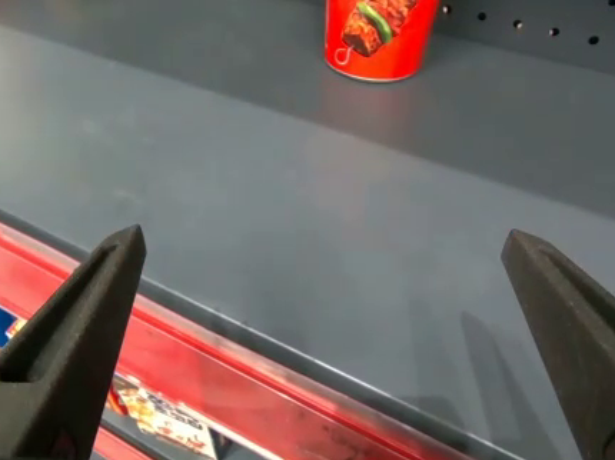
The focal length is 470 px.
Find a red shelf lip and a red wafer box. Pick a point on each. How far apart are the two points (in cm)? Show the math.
Red shelf lip: pixel (339, 443), depth ≈ 16.3 cm
Red wafer box: pixel (376, 30), depth ≈ 26.8 cm
Gap in the image plane ≈ 19.9 cm
Depth gap = 26.8 - 16.3 = 10.5 cm
Distance = √(gap in the image plane² + depth gap²) = √(19.9² + 10.5²) = 22.5 cm
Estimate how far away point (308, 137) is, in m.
0.247
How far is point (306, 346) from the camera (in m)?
0.171
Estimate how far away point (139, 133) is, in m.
0.247
